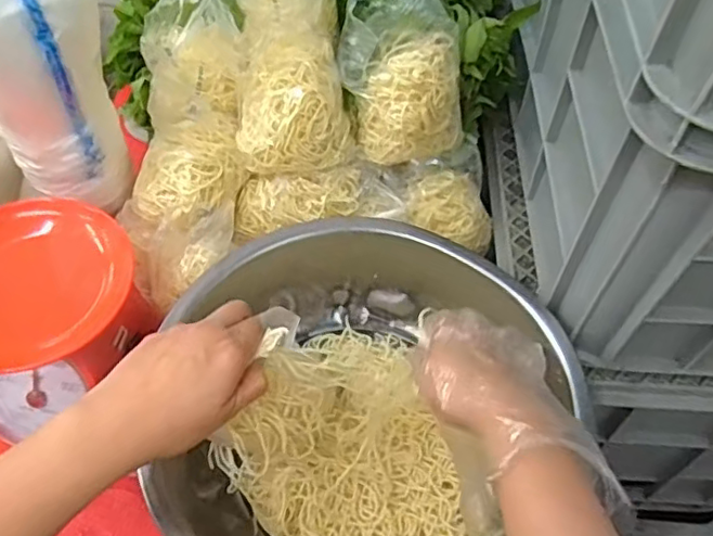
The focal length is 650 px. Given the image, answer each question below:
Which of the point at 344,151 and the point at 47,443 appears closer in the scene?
the point at 47,443

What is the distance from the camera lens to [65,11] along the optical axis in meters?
0.52

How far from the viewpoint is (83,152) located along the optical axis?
0.59 metres

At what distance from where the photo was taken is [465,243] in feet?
2.31

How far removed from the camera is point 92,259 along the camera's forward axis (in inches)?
20.25

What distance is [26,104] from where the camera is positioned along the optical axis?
547 millimetres

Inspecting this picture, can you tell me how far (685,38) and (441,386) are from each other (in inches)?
10.46

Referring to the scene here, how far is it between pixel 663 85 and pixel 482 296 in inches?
14.92

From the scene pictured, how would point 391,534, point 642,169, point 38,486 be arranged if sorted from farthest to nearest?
point 391,534, point 642,169, point 38,486

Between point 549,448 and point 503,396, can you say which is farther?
point 503,396

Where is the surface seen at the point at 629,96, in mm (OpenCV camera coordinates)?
(163, -103, 392)

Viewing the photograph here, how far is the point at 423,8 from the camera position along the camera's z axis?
0.62 meters

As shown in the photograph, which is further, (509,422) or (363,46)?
(363,46)

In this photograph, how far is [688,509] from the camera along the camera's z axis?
0.84m

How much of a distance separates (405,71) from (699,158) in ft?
1.09

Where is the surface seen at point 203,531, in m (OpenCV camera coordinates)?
(-0.124, 0.213, 0.526)

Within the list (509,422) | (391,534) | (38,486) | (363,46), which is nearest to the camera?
(38,486)

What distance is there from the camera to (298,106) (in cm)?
62.0

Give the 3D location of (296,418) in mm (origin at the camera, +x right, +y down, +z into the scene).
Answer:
(-50, 123, 533)

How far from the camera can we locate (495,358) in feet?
1.58

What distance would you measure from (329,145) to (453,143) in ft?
0.45

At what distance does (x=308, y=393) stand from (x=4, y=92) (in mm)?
356

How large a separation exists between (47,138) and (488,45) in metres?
0.45
